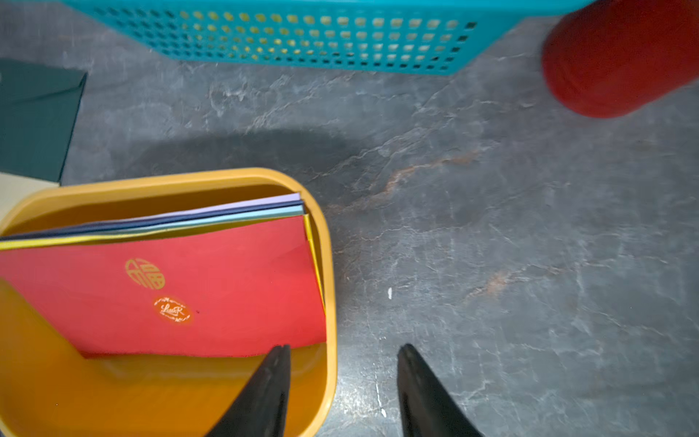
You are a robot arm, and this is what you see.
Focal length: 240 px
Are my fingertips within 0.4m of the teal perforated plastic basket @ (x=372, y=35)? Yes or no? Yes
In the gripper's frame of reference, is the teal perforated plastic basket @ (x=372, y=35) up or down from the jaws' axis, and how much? Up 0.116m
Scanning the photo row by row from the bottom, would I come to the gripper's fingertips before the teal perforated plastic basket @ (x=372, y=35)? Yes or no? Yes
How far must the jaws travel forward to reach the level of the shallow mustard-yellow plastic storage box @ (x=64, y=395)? Approx. 0.047m
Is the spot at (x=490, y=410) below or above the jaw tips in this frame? Below
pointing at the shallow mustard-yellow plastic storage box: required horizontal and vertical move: Left 0.217m / down 0.111m
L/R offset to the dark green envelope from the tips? Left 0.304m
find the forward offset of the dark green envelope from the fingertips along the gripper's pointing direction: Approx. 0.222m
